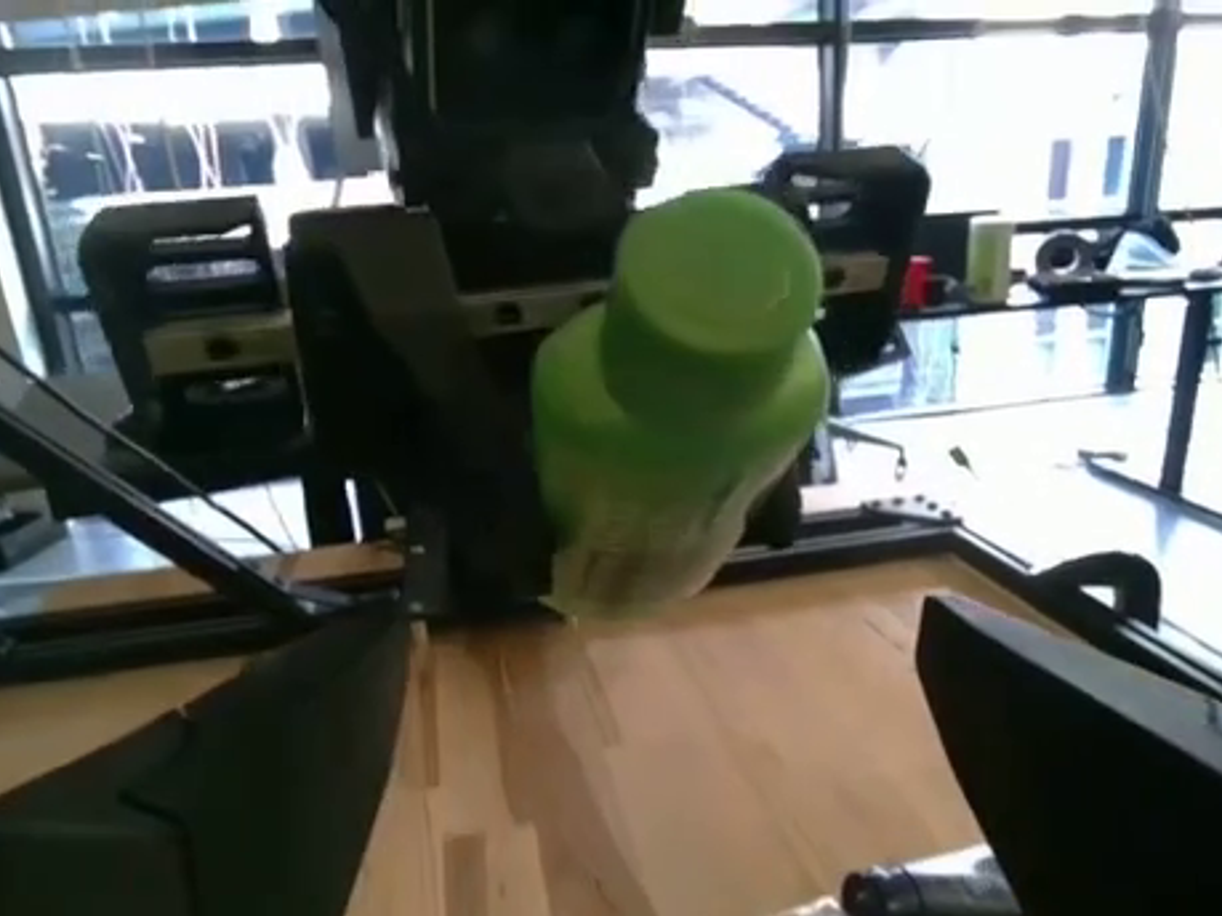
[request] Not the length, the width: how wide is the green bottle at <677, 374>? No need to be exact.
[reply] roughly 3 cm
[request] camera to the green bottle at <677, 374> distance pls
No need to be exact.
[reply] roughly 9 cm
